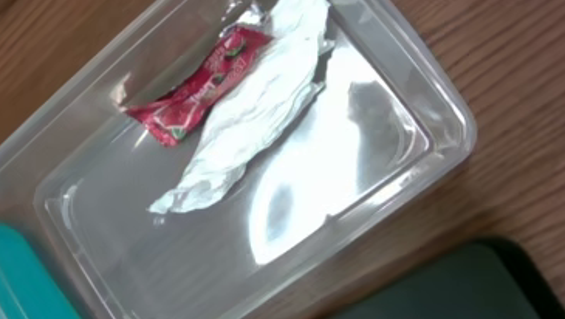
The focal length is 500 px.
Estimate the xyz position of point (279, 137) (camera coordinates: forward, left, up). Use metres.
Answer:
(0.397, 0.004, 0.017)

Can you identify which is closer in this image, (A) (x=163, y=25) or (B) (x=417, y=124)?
(A) (x=163, y=25)

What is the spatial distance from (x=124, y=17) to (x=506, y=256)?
357mm

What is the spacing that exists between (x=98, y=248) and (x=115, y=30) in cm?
19.3

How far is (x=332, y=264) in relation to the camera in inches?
15.34

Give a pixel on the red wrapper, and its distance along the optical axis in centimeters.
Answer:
(189, 92), 37.7 centimeters

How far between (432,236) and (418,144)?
6.7 cm

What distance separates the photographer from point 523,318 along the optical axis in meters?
0.363

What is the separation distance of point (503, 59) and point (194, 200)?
0.244 meters

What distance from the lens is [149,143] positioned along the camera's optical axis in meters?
0.415

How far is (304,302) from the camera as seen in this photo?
1.284 ft

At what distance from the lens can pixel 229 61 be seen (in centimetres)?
35.6

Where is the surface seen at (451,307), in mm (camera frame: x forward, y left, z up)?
(371, -119, -106)

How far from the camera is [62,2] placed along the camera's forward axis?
17.44 inches

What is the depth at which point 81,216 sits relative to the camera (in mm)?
423

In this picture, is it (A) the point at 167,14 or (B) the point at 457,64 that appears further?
(B) the point at 457,64

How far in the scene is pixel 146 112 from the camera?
0.388m

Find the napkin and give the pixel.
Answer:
(253,102)

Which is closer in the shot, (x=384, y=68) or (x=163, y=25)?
(x=163, y=25)
